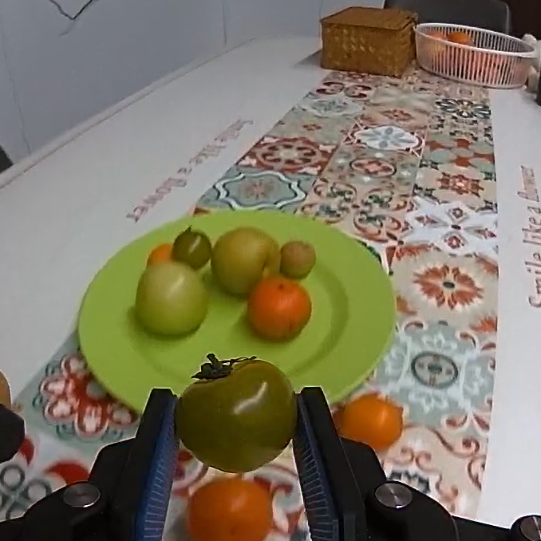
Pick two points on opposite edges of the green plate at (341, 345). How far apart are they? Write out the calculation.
Physical size ≈ 21.8 cm
Edge pixels: (79, 315), (394, 301)
Size in the image = √((394 - 79)² + (315 - 301)²) = 315 px
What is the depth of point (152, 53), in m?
1.564
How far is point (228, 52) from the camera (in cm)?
100.9
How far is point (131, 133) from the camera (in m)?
0.650
